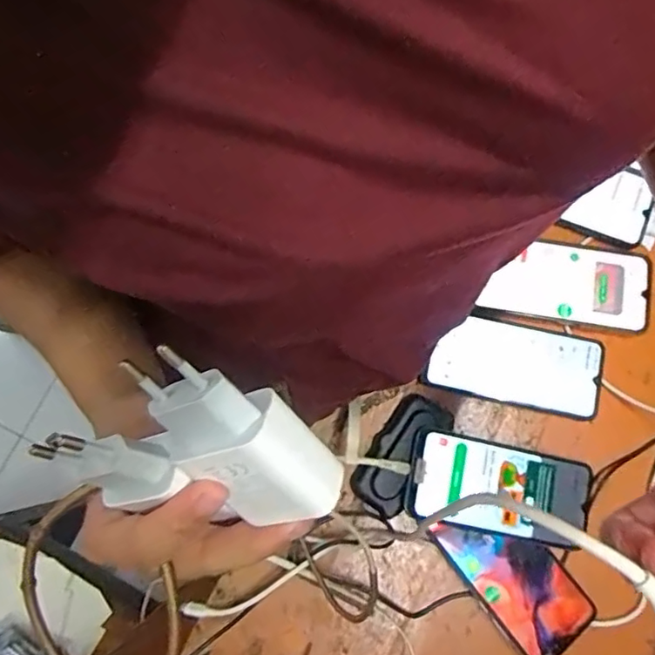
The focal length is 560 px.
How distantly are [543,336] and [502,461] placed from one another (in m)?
0.126

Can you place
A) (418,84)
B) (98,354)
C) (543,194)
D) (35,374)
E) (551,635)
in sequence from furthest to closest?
(35,374) → (551,635) → (98,354) → (543,194) → (418,84)

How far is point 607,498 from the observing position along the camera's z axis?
494 mm

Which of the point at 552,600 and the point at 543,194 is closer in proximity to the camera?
the point at 543,194

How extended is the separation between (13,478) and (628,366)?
1.292 metres

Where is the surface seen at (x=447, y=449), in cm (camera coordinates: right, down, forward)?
(10.3, 10.5, 48.3)

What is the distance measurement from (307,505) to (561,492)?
37.6 centimetres

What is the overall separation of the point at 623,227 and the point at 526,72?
1.403 feet

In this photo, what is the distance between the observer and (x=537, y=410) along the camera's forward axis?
1.698 feet

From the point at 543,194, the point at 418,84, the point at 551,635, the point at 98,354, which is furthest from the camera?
the point at 551,635

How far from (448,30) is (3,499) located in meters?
1.396

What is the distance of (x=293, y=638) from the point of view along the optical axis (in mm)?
479

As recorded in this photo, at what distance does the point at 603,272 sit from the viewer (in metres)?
0.537

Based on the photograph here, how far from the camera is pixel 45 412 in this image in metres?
1.430

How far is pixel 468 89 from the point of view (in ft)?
0.619

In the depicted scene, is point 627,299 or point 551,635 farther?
point 627,299

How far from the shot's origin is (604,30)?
0.601ft

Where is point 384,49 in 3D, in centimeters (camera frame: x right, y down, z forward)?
(1.8, -8.9, 18.0)

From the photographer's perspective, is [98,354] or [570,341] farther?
[570,341]

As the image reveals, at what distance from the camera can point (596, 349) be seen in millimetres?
522

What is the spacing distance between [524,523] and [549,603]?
0.067 m

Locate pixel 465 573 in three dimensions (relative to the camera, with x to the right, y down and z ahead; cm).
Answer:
(11.6, 20.6, 47.2)

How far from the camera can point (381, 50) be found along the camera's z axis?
18.0 centimetres
